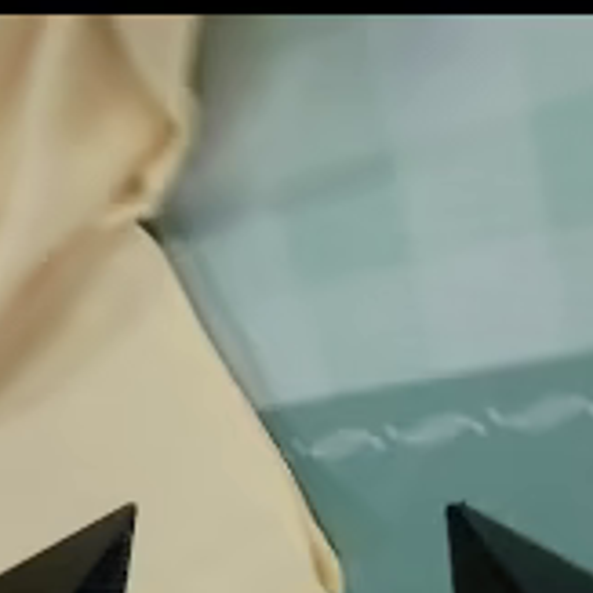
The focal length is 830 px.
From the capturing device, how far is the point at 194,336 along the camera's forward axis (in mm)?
320

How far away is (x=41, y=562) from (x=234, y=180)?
174 mm

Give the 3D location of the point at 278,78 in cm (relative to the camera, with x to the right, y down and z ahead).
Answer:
(-0.6, -7.2, 28.4)

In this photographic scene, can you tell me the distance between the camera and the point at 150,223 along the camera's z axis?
31.7 cm

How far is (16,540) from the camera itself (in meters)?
0.387

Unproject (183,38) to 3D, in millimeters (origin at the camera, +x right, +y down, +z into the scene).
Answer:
(-37, -85, 282)

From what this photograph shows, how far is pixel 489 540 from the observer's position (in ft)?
0.550

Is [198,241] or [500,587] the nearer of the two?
[500,587]

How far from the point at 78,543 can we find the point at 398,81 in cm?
17.7

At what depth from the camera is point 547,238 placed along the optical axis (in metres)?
0.265

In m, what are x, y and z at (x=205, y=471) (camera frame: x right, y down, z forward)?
(-0.037, 0.071, 0.334)

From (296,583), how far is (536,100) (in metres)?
0.204

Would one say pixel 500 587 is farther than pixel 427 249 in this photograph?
No

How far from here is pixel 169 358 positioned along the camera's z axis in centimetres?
32.7

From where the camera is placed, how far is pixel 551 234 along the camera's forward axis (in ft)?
0.865

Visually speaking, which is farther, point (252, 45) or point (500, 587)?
point (252, 45)

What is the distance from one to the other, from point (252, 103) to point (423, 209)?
0.069 m

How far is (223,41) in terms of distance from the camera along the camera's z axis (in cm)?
28.7

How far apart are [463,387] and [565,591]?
5.79 inches

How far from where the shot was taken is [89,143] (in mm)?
305

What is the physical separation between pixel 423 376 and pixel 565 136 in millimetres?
91
